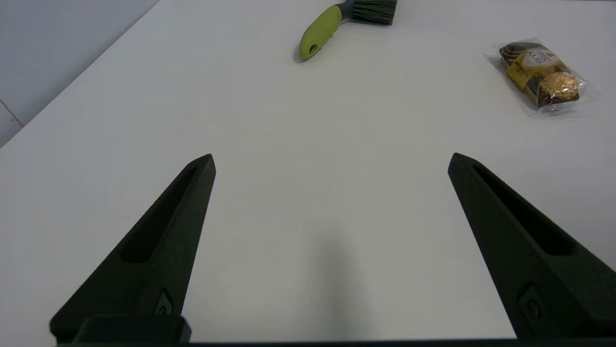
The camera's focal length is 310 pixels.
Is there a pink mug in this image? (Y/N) N
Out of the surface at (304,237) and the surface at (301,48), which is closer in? the surface at (304,237)
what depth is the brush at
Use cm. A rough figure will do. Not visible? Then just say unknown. 40 centimetres
